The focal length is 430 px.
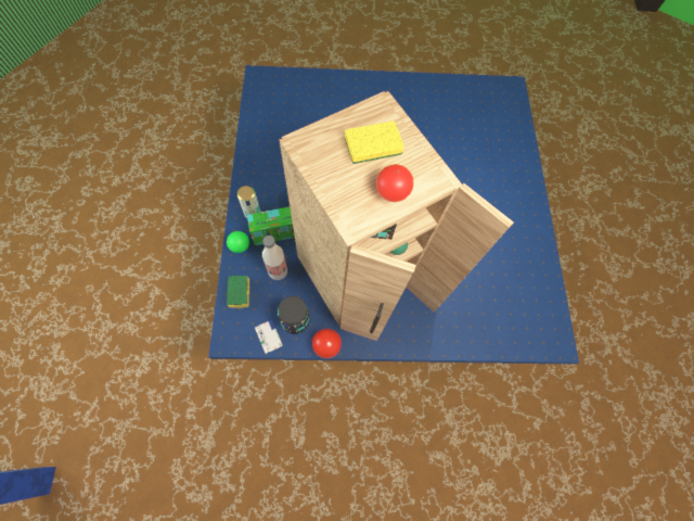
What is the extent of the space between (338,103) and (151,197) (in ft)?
4.121

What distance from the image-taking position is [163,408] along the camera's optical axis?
1.919 m

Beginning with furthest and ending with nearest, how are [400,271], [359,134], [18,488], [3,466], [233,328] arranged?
[3,466], [18,488], [233,328], [359,134], [400,271]

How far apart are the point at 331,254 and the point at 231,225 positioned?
618 millimetres

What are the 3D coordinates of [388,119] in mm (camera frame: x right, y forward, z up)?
(84, 863, 281)

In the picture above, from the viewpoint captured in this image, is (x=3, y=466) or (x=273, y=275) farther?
(x=3, y=466)

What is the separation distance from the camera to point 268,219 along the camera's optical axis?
131.8 cm

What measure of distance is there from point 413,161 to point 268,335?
2.346 ft

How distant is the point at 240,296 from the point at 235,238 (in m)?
0.182

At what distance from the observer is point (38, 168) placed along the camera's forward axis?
2.346 m

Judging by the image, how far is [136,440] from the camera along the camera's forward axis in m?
1.867

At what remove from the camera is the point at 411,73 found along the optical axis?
1696mm

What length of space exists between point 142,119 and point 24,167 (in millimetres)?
667

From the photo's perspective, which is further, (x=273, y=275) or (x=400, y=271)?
(x=273, y=275)

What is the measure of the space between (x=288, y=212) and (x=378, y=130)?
1.876 feet

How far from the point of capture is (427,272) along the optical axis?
1.169 meters

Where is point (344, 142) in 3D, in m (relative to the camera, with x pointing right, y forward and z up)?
(-0.005, 0.837, 0.229)

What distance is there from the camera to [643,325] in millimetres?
2164

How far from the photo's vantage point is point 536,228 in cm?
146.0

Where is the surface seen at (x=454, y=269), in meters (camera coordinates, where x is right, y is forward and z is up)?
(0.262, 1.045, -0.022)

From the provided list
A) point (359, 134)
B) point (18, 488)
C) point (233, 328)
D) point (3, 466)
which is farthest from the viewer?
point (3, 466)

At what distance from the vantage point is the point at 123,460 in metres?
1.835
